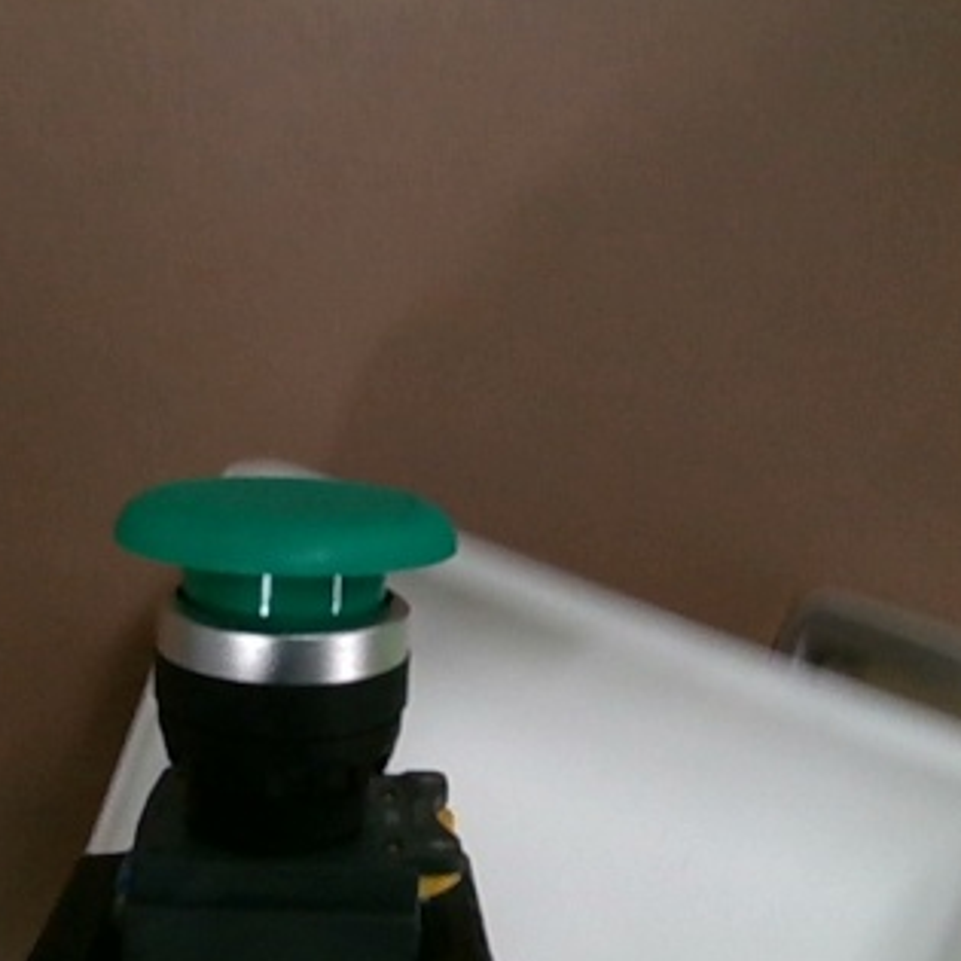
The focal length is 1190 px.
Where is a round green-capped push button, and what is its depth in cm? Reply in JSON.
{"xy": [276, 553], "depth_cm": 12.4}
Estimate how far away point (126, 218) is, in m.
0.301
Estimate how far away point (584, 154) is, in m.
0.313
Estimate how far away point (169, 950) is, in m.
0.128
